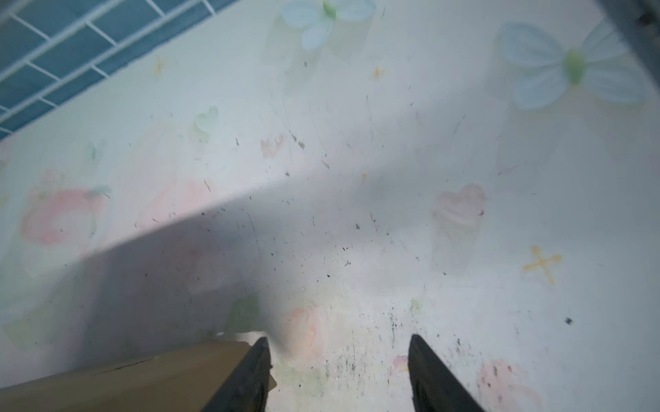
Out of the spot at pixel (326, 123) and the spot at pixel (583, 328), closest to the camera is the spot at pixel (583, 328).
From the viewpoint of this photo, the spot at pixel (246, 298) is 9 inches away.
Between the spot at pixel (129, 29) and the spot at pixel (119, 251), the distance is 12 inches.
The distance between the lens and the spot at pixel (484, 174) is 8 inches.
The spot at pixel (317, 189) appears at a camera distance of 9 inches.
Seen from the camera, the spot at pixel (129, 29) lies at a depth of 13 inches.
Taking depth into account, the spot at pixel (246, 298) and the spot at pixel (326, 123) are 7 inches apart.
